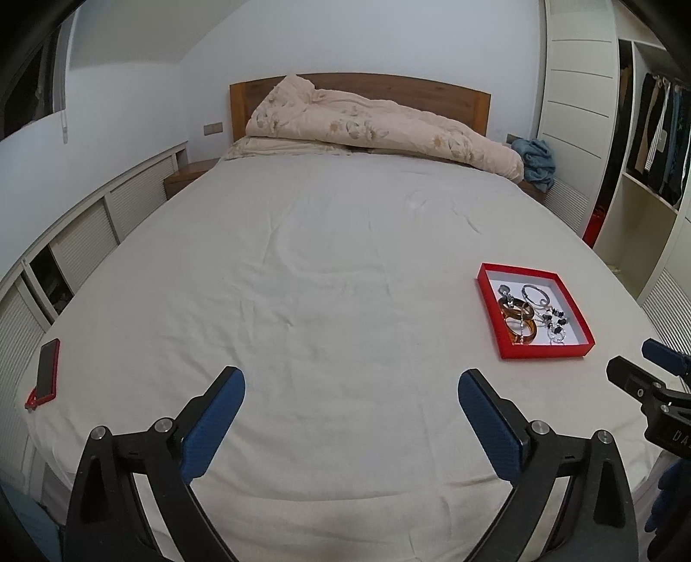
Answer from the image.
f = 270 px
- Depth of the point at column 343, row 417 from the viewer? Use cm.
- About 29.3 centimeters from the camera.
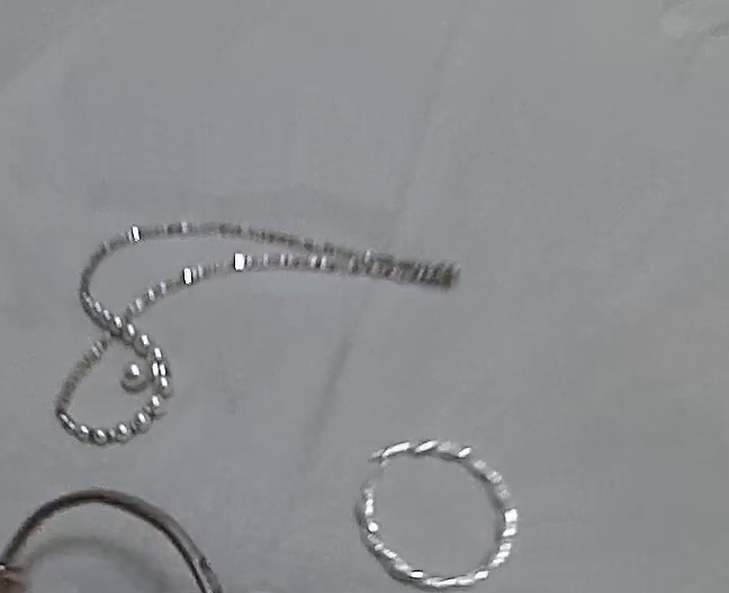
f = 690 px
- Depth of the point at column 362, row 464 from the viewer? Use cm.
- About 17.1 centimeters from the camera.
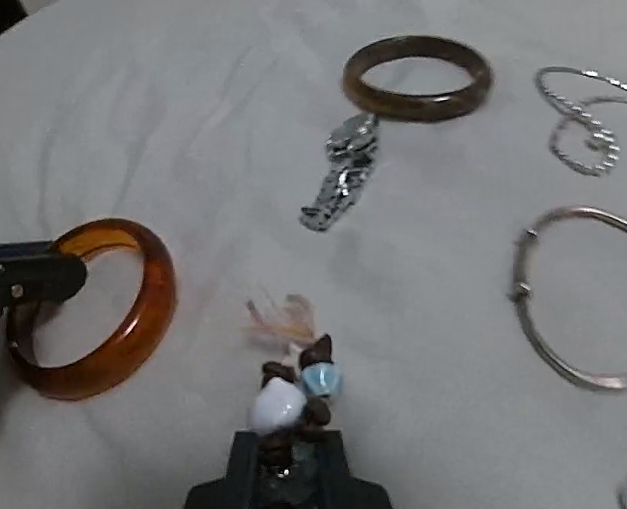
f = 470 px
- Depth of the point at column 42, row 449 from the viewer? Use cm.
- About 12.9 centimeters from the camera.
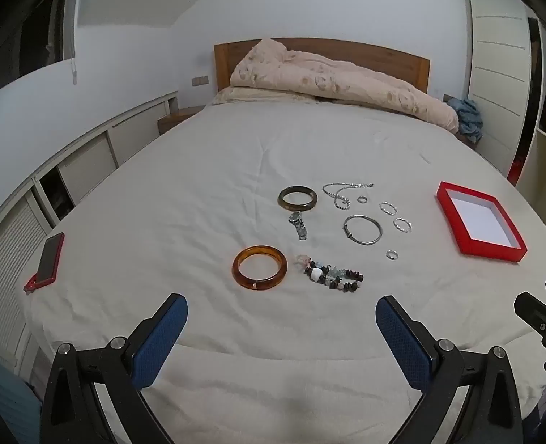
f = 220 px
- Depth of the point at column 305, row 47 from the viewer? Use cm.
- About 136.9 centimeters from the camera.
